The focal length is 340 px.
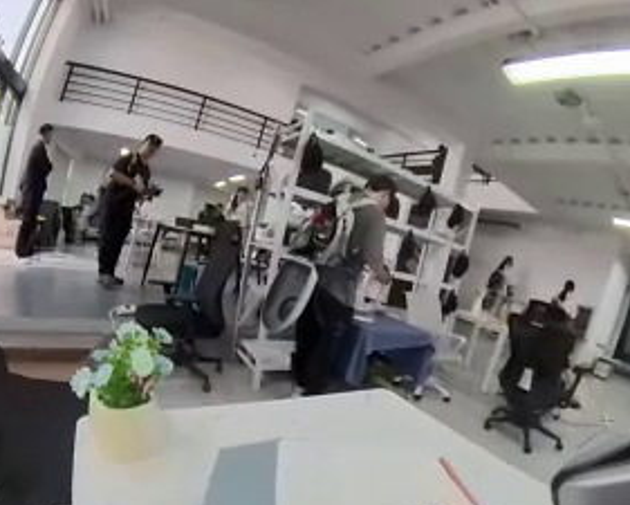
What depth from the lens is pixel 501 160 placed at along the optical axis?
388.7cm

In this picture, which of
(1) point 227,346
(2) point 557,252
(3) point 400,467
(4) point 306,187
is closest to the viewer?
(3) point 400,467

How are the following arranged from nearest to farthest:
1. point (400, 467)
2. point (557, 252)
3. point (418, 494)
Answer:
point (418, 494)
point (400, 467)
point (557, 252)

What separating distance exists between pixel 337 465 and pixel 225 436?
25.9 centimetres

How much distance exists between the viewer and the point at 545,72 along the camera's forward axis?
1.842 meters

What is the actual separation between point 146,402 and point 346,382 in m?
1.744

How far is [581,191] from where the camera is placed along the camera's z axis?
387.9cm

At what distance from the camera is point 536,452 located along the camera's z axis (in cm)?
177.5

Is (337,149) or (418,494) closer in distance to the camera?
(418,494)

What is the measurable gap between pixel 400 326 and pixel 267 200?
1440 millimetres

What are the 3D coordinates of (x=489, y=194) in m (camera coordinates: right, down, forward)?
(2.777, -1.089, 5.206)

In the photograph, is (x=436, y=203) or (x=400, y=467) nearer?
(x=400, y=467)

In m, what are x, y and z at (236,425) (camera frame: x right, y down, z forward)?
(-0.157, 0.301, 0.577)

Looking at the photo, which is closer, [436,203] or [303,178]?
[303,178]

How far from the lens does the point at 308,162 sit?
2.446 metres

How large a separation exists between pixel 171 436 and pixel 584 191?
5.217 metres

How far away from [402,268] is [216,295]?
1.589 meters

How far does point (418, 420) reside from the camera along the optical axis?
26.57 inches

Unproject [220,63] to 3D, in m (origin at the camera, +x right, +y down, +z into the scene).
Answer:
(-2.013, -3.831, 7.106)

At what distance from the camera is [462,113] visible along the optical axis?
350.8 centimetres

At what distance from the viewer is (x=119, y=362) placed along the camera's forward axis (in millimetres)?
435

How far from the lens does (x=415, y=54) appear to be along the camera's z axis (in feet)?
8.659

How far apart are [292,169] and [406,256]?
4.142ft
